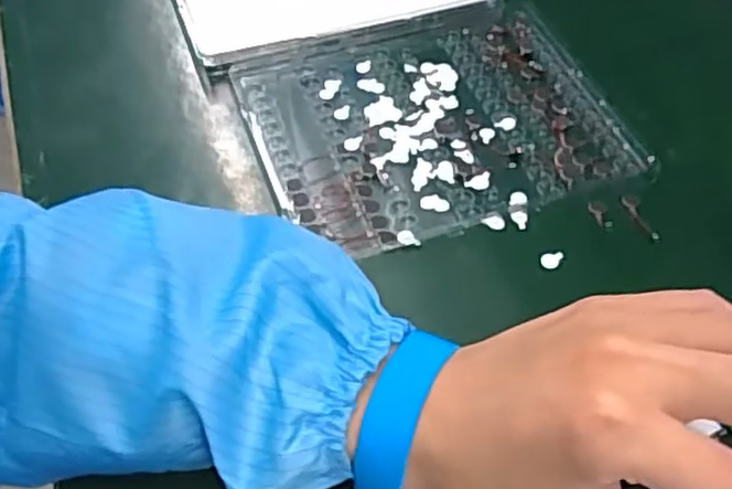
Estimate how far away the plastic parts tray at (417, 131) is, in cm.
44.8
